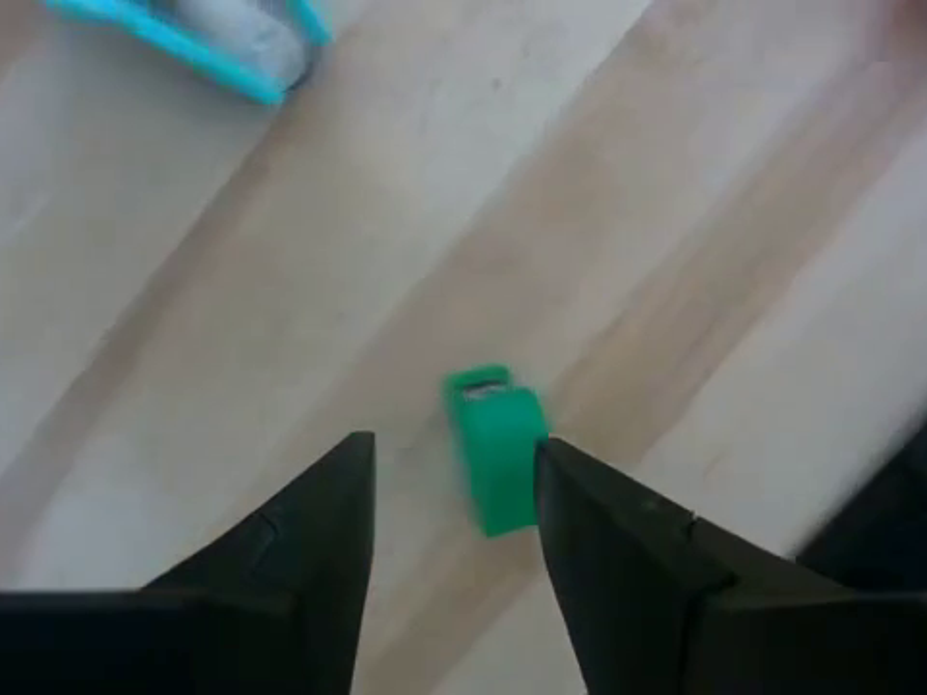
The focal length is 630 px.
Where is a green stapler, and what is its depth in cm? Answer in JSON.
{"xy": [495, 450], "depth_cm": 13.4}
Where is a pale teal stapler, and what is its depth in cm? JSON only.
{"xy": [211, 35], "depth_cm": 11.6}
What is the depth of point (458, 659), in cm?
17.4
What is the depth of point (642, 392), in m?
0.159
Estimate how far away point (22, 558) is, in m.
0.146
